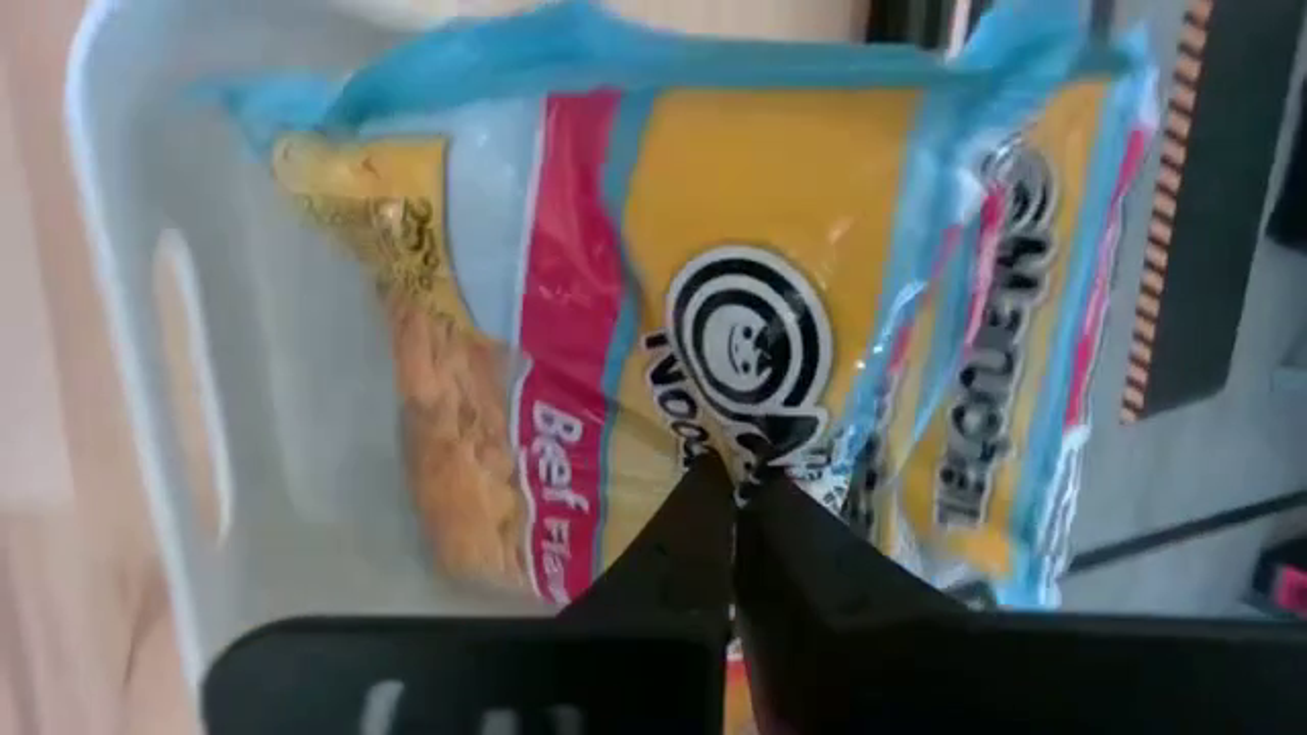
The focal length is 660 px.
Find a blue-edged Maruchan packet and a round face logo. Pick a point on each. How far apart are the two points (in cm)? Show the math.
Blue-edged Maruchan packet: pixel (973, 501), depth ≈ 16.0 cm
Round face logo: pixel (746, 313), depth ≈ 9.4 cm
Offset in the image plane ≈ 7.5 cm
Depth offset = 16.0 − 9.4 = 6.6 cm
Total distance = √(offset in the image plane² + depth offset²) = √(7.5² + 6.6²) = 10.0 cm
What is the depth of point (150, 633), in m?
0.182
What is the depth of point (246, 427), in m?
0.178
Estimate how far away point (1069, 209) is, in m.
0.139
